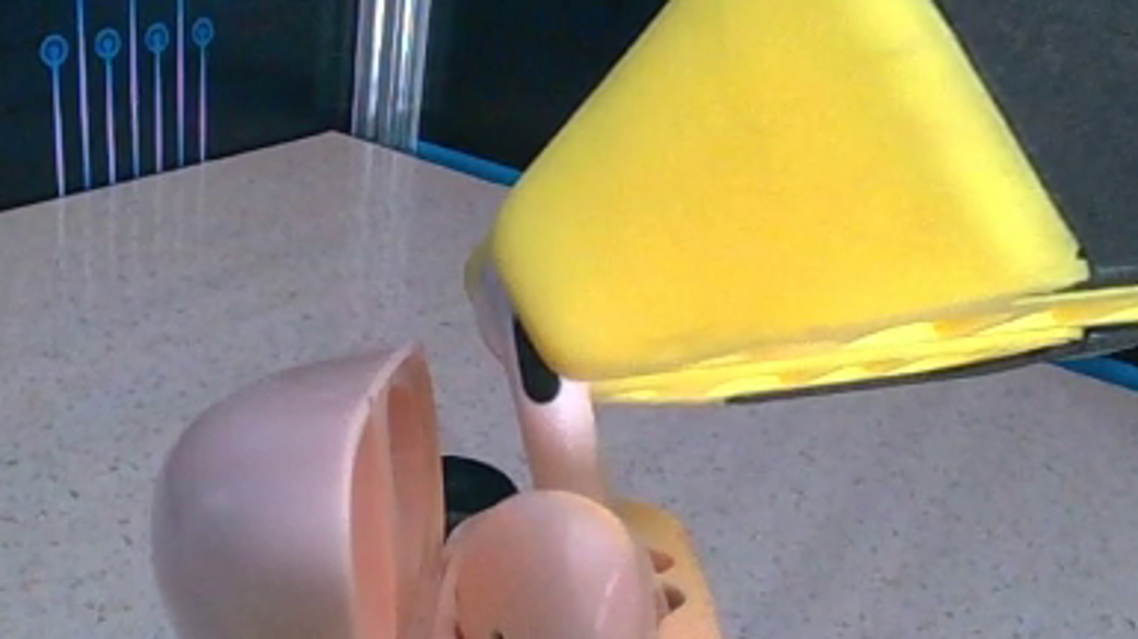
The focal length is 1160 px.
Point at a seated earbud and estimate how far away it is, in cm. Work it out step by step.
Pixel: (557, 593)
Edge pixels: (455, 604), (658, 587)
Apparent span = √((658 - 455)² + (604 - 587)²) = 204 px
Physical span ≈ 1.3 cm
Distance = focal length · physical span / apparent span = 1160 · 1.3 / 204 = 7.4 cm
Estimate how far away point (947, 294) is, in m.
0.075
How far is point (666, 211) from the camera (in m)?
0.082
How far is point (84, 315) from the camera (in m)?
0.545
